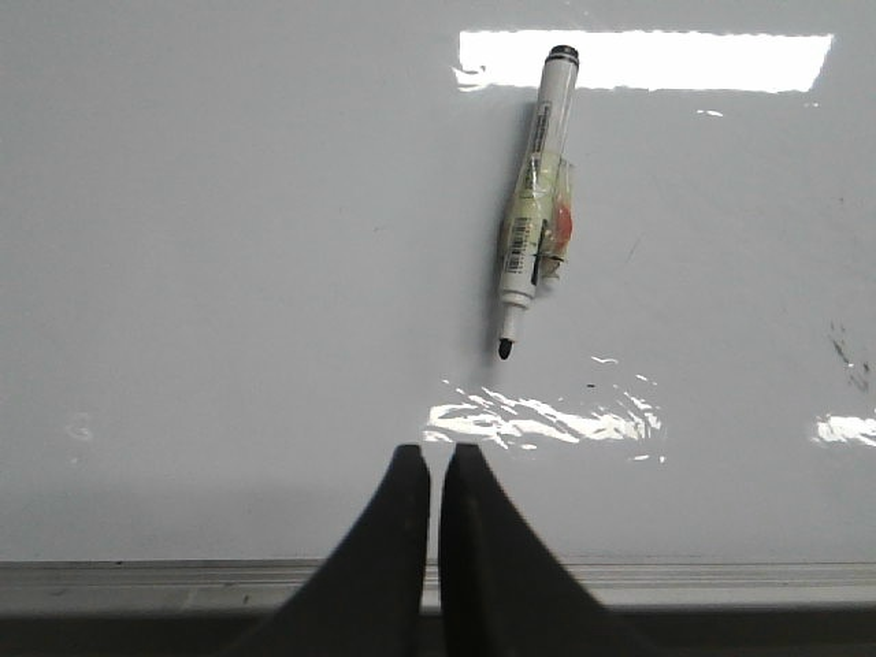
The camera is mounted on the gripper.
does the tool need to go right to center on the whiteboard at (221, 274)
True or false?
false
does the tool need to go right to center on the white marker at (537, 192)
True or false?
true
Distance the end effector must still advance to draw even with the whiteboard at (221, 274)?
about 170 millimetres
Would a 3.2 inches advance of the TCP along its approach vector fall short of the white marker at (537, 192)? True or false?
true
